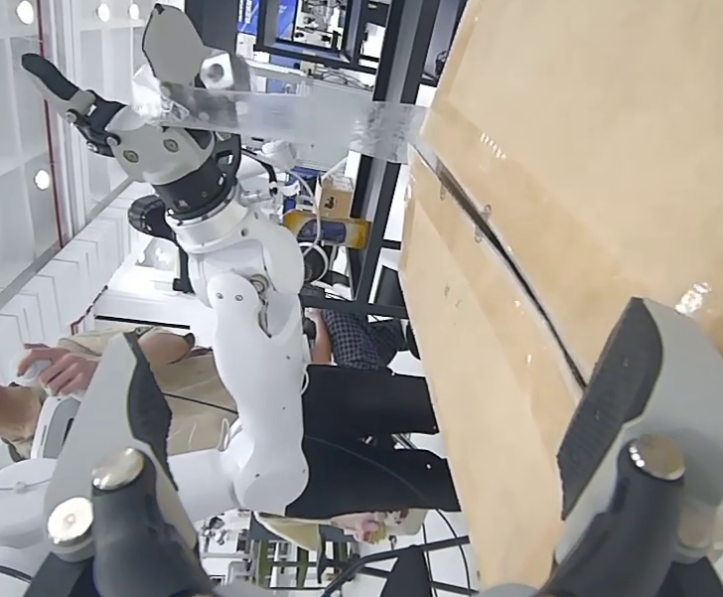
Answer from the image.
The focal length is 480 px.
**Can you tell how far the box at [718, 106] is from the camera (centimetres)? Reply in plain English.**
From the viewpoint of this photo, the box at [718, 106] is 10.3 cm away.

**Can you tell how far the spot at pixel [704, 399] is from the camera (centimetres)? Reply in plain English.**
From the viewpoint of this photo, the spot at pixel [704, 399] is 7.5 cm away.

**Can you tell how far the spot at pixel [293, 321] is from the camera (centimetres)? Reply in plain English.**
From the viewpoint of this photo, the spot at pixel [293, 321] is 51.3 cm away.

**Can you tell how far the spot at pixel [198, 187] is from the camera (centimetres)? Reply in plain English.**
From the viewpoint of this photo, the spot at pixel [198, 187] is 41.1 cm away.

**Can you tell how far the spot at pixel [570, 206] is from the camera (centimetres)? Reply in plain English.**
From the viewpoint of this photo, the spot at pixel [570, 206] is 14.9 cm away.

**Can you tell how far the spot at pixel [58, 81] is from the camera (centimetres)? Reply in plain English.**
From the viewpoint of this photo, the spot at pixel [58, 81] is 36.5 cm away.

